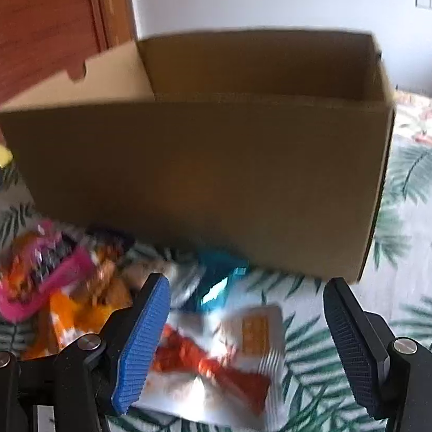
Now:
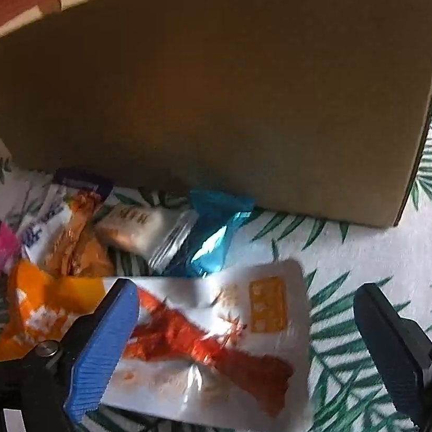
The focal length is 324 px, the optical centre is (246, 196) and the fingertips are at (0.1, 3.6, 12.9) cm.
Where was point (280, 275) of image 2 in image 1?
[265, 315]
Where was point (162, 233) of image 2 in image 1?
[177, 281]
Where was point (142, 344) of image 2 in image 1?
[159, 361]
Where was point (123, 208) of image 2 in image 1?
[143, 261]
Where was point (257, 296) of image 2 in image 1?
[247, 329]
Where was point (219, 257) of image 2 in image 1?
[221, 301]
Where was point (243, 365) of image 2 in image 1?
[236, 378]
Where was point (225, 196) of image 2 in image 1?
[226, 256]
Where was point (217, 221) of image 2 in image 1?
[220, 275]
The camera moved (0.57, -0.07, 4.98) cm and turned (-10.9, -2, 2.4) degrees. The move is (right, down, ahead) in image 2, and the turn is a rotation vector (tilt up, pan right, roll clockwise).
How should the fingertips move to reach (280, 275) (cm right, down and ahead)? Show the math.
In image 1: (265, 315)
Lens distortion: too large to triangulate
Depth ~ 12.1 cm
Right of the camera = (x - centre x) * depth / focal length = (280 - 246) * 12.1 / 324 = 1.3 cm
Down from the camera = (y - centre y) * depth / focal length = (275 - 196) * 12.1 / 324 = 3.0 cm
From the fingertips = (right, down, depth) - fingertips = (1.3, 3.0, 12.1) - (0.1, 3.6, 12.9) = (1.2, -0.6, -0.8) cm
Is that point where the fingertips would close? yes
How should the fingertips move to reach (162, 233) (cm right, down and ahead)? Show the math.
In image 1: (177, 281)
Lens distortion: small
Without the rotation = (177, 281) rotated by (10.9, 2, -2.4) degrees = (193, 220)
Shift in x = 193 - 162 = 31 px
Pixels from centre = 193 - 246 = -53 px
Depth = (focal length * move right - pixels from centre * move ahead) / shift = (324 * 0.57 - (-53) * 4.98) / 31 = (184.68 - (-263.94)) / 31 = 448.62 / 31 = 14.5 cm
Right of the camera = (x - centre x) * depth / focal length = (162 - 246) * 14.5 / 324 = -3.8 cm
Down from the camera = (y - centre y) * depth / focal length = (233 - 196) * 14.5 / 324 = 1.7 cm
From the fingertips = (right, down, depth) - fingertips = (-3.8, 1.7, 14.5) - (0.1, 3.6, 12.9) = (-3.9, -1.9, 1.6) cm
Is that point where the fingertips would close? no
